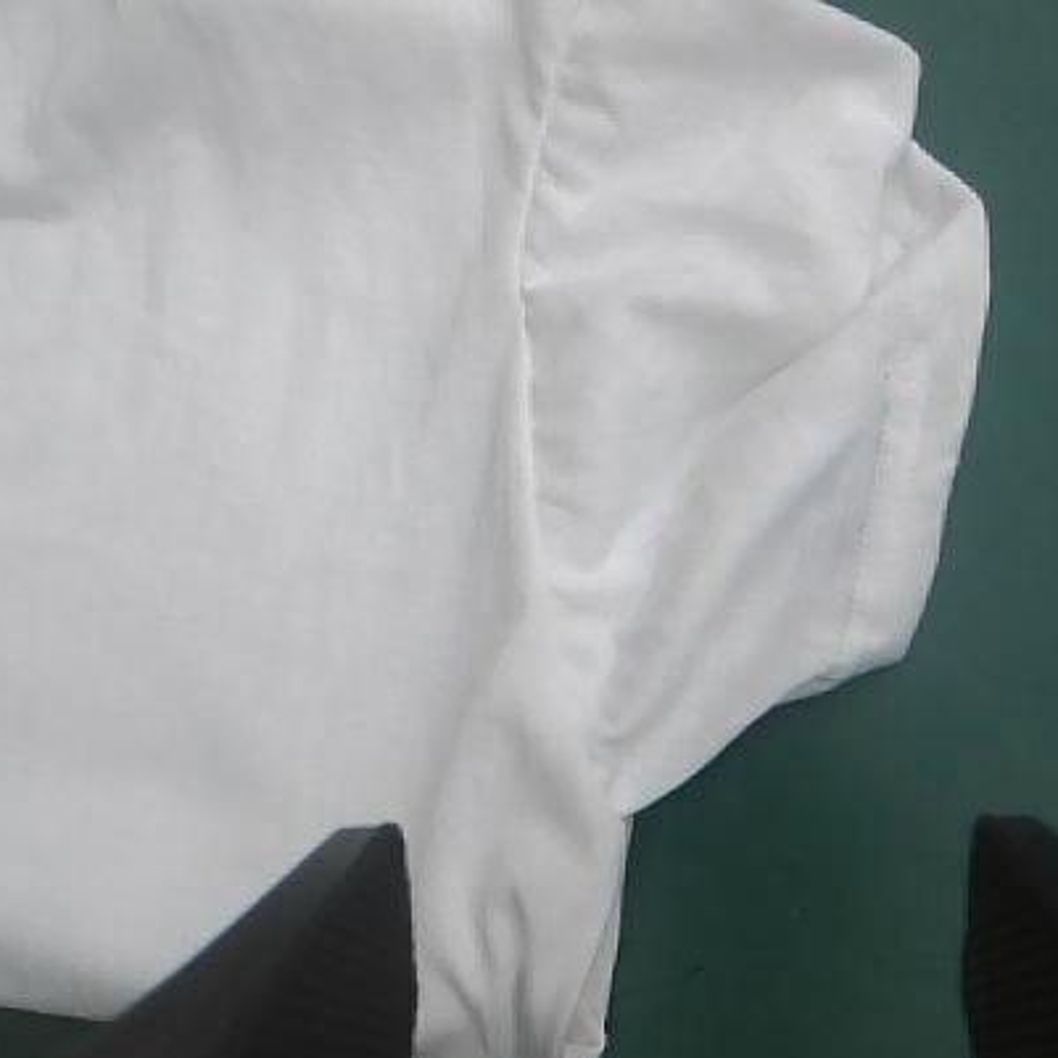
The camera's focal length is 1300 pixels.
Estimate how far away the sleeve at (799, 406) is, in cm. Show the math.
True size ~ 9.7 cm
Edges: (529, 406), (966, 406)
Apparent size = 966 - 529 = 437 px
Depth = focal length * true size / apparent size = 1300 * 9.7 / 437 = 28.9 cm
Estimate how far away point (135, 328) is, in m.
0.312
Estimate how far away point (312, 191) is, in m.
0.311
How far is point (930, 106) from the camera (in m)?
0.313
